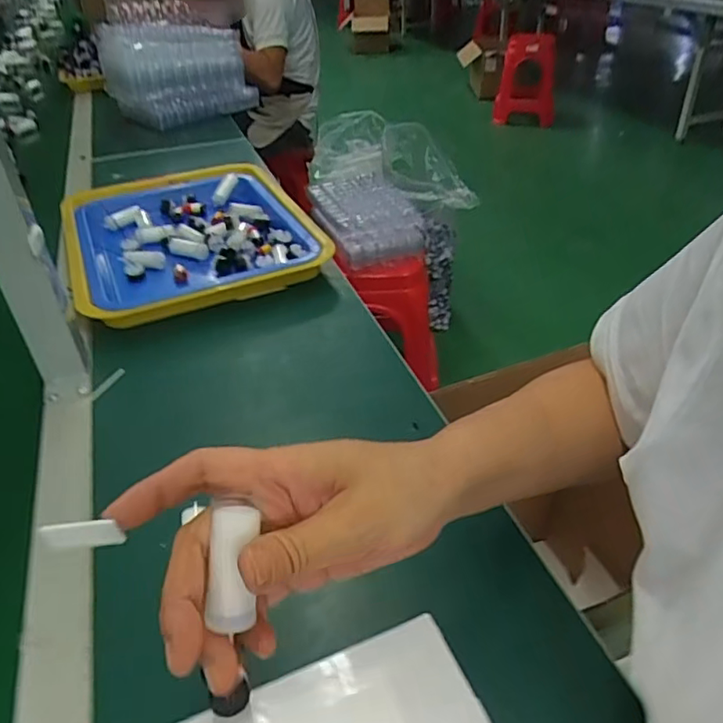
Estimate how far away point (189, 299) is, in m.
0.752
